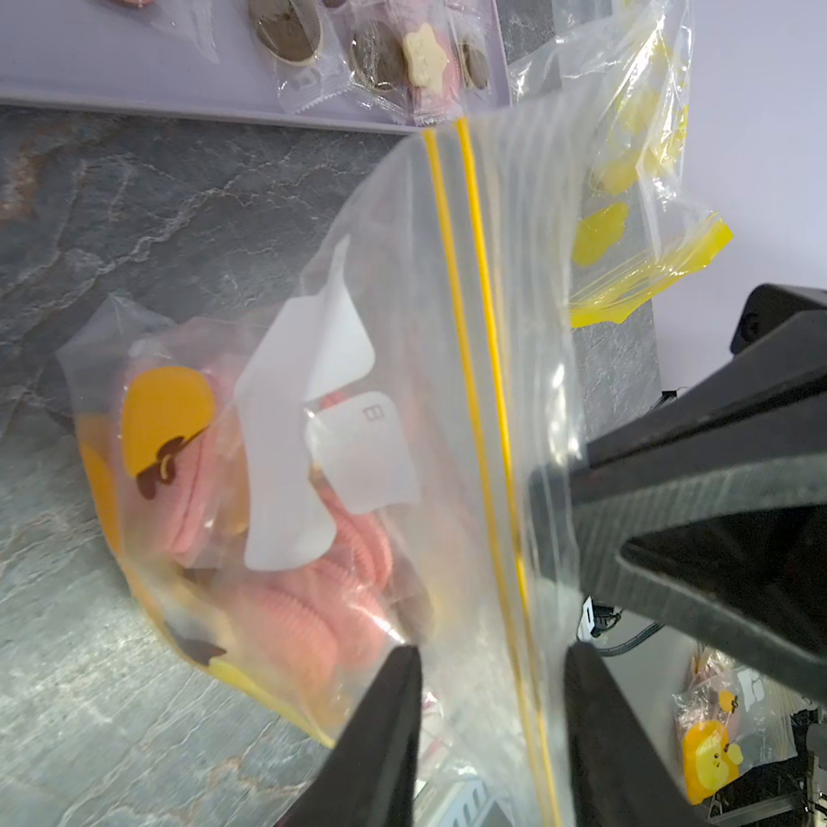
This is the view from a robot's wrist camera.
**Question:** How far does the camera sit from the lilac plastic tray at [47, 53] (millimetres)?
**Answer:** approx. 155 mm

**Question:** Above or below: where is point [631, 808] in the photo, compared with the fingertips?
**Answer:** below

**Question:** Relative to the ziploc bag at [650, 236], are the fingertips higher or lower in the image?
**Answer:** lower

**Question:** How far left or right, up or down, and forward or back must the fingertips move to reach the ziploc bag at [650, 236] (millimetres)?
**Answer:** right by 129 mm, up by 36 mm and forward by 314 mm

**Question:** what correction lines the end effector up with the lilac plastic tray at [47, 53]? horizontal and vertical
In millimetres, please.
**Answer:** left by 145 mm and up by 117 mm

